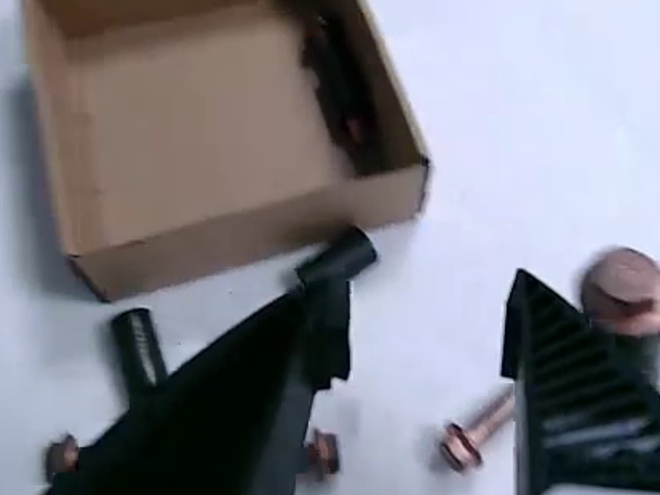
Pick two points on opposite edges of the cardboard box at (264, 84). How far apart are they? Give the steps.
Physical size: about 15.1 cm
Edge pixels: (42, 140), (386, 54)
Apparent size = sqrt((386 - 42)^2 + (140 - 54)^2) = 355 px
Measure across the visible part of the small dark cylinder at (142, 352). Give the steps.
Physical size: about 1.7 cm
Edge pixels: (118, 360), (158, 348)
Apparent size = sqrt((158 - 118)^2 + (360 - 348)^2) = 42 px
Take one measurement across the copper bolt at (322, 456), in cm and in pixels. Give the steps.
Physical size: about 2.0 cm
Edge pixels: (322, 431), (322, 479)
Apparent size = 479 - 431 = 48 px
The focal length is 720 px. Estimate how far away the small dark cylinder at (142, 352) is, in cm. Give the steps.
Depth = focal length * physical size / apparent size = 720 * 1.7 / 42 = 29.1 cm
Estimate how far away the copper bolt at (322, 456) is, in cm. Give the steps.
Depth = focal length * physical size / apparent size = 720 * 2.0 / 48 = 30.0 cm
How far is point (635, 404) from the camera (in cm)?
9.7
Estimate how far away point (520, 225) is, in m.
0.345
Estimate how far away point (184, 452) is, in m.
0.090
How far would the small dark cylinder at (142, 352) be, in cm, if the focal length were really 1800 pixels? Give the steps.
Depth = focal length * physical size / apparent size = 1800 * 1.7 / 42 = 72.9 cm
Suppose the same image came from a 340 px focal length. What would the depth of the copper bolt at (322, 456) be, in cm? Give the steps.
Depth = focal length * physical size / apparent size = 340 * 2.0 / 48 = 14.2 cm
